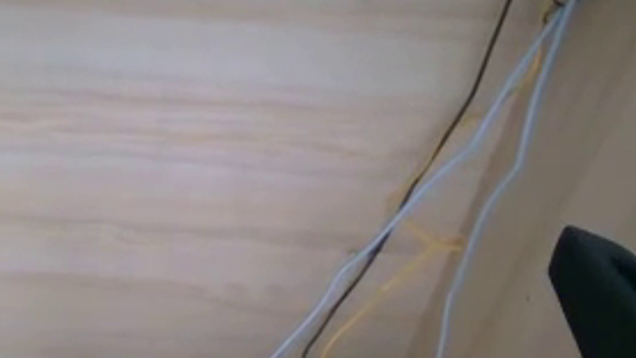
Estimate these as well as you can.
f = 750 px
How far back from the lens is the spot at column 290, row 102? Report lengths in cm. ~92.3 cm
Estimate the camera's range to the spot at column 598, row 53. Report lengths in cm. ~81.4 cm
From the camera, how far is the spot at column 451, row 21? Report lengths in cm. ~88.6 cm
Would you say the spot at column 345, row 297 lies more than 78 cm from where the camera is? Yes
